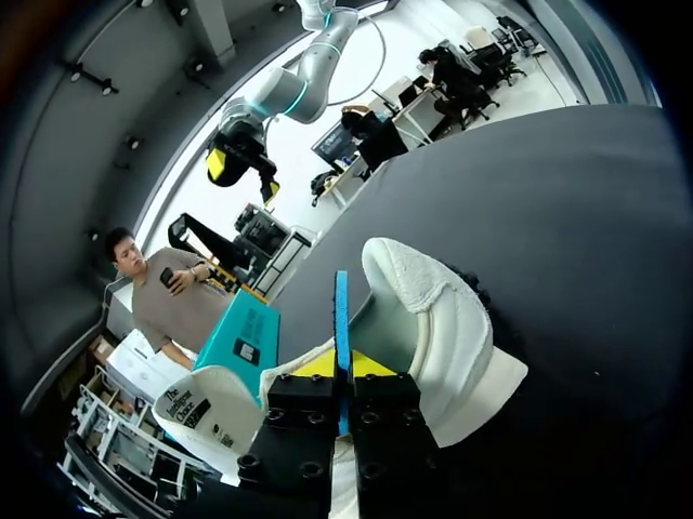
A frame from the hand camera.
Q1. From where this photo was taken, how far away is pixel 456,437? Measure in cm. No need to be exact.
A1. Pixel 456,437 sits 9 cm from the camera.

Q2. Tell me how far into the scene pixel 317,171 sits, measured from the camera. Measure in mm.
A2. Pixel 317,171 appears at a camera distance of 2889 mm.

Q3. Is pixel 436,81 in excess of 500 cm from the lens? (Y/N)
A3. N

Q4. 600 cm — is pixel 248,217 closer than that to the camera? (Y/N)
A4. Y

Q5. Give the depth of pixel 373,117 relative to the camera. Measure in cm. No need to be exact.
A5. Looking through the camera, pixel 373,117 is about 164 cm away.

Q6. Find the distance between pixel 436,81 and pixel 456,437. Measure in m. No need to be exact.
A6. The real-world distance between pixel 436,81 and pixel 456,437 is approximately 3.32 m.

